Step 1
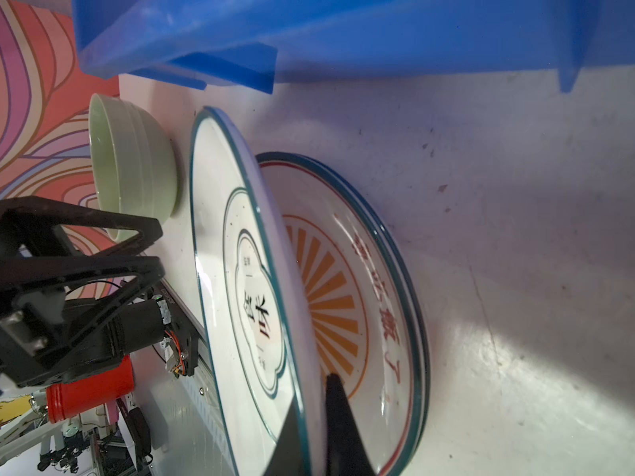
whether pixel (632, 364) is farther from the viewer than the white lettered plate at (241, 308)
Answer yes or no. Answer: no
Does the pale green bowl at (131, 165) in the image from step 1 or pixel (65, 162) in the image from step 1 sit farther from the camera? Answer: pixel (65, 162) in the image from step 1
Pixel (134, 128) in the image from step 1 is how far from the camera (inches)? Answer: 11.1
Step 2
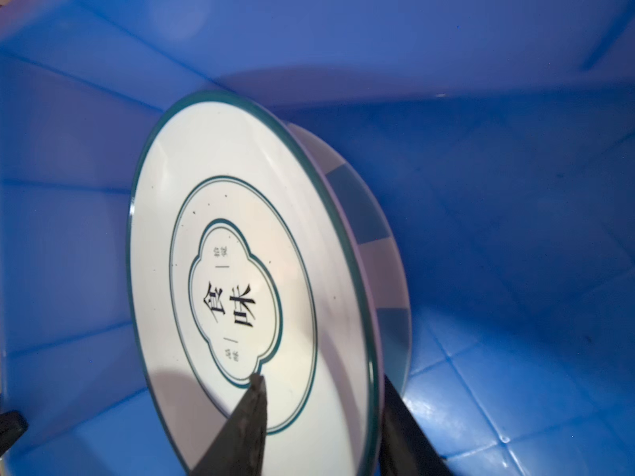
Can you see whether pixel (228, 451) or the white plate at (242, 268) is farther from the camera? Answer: white plate at (242, 268)
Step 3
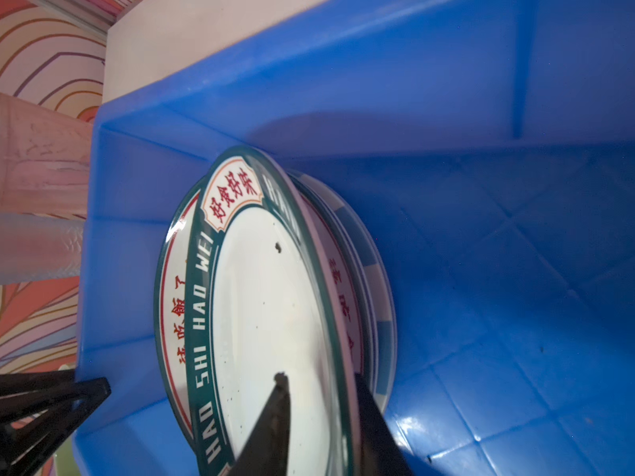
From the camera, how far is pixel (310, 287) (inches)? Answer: 3.3
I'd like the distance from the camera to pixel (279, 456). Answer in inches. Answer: 2.6
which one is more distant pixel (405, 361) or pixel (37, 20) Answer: pixel (37, 20)
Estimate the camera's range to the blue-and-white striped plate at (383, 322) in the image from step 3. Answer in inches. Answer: 5.1
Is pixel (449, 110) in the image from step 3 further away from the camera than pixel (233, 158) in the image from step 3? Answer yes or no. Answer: no
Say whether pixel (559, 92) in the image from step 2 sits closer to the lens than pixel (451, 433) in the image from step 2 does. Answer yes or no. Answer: yes
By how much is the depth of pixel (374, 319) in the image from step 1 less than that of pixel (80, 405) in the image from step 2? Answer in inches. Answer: 1.9
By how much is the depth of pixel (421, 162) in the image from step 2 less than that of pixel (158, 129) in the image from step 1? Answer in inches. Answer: 7.6
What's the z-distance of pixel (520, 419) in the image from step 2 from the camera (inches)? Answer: 4.2
